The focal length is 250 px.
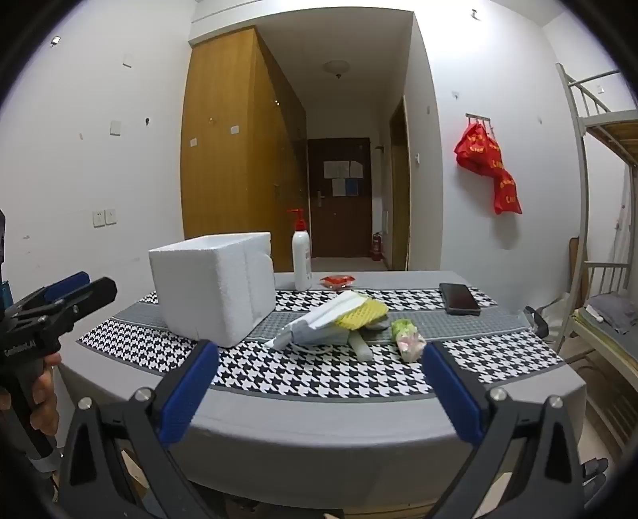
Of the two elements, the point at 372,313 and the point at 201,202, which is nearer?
the point at 372,313

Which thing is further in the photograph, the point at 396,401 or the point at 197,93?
the point at 197,93

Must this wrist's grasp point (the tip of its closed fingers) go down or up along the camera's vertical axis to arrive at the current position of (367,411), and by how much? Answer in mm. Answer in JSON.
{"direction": "down", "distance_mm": 117}

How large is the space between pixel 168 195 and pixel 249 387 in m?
1.710

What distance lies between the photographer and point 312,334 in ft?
1.145

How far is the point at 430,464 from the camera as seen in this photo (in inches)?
7.15

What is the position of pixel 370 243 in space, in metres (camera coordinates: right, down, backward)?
(0.873, -0.481, -4.116)

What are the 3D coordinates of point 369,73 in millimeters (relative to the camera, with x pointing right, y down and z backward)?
(589, -2370, -2161)

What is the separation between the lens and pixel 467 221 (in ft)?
4.393

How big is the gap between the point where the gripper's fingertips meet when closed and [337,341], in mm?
251

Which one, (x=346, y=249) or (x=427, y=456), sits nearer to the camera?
(x=427, y=456)

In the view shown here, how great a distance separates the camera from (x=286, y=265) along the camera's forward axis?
2640 mm

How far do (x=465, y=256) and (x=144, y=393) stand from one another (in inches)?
66.48

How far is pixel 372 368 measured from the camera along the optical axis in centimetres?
31.0

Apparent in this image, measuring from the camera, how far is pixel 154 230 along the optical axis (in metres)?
1.364

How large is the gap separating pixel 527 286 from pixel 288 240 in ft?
7.960

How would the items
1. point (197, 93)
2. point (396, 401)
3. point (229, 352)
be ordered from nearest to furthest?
point (396, 401), point (229, 352), point (197, 93)

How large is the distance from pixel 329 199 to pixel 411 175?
2122 millimetres

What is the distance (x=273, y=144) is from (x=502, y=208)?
77.70 inches

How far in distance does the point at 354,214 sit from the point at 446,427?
401.0 cm

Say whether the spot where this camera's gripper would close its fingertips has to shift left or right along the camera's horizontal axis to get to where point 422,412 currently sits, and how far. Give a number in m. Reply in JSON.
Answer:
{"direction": "right", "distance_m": 0.112}

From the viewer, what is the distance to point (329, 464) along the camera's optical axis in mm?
191

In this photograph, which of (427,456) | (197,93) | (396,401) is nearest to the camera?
(427,456)

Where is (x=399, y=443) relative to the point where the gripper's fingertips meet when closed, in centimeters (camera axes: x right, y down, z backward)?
(7.7, 13.2, -5.8)

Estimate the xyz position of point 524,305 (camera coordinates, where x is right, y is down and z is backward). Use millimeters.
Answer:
(1617, 267, -1416)

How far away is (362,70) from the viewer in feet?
6.899

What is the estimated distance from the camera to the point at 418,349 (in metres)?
0.311
